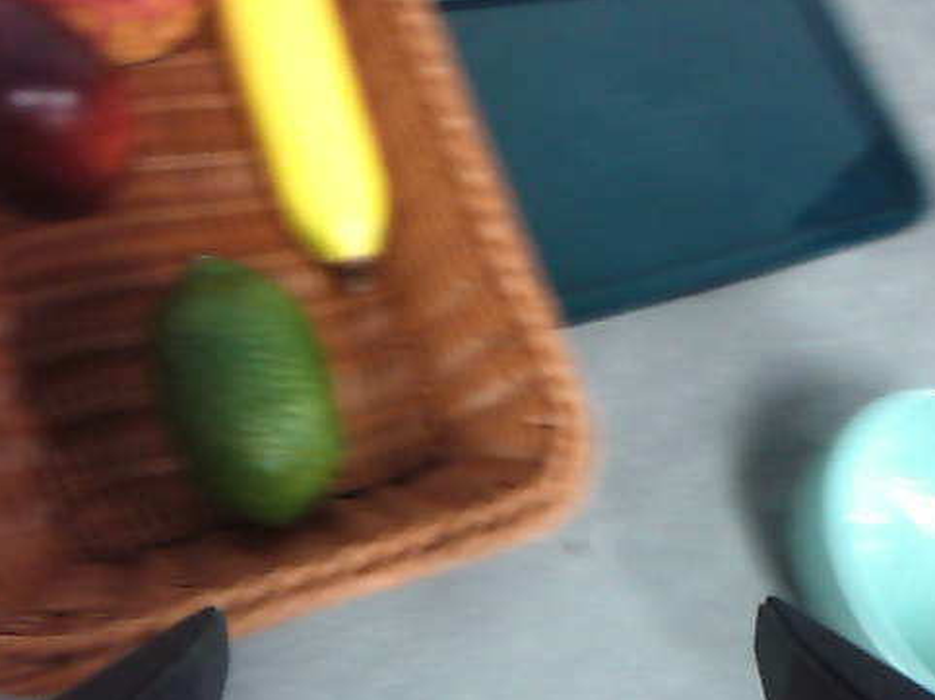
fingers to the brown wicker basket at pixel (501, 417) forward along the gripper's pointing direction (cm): 17.8
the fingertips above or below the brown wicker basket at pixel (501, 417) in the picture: below
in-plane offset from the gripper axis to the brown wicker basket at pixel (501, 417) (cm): right by 0.1; down by 3.6
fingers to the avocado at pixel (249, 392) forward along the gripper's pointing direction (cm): 14.0
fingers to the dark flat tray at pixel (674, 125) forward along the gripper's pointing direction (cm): 32.1
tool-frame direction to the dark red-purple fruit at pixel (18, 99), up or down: up
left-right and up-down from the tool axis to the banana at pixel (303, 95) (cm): left by 6.7; up by 6.8
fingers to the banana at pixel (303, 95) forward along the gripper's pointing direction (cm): 21.8
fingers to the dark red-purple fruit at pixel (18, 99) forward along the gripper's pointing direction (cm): 16.5
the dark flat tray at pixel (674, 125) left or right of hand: right
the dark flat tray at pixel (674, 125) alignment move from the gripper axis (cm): right by 8.1; up by 5.4
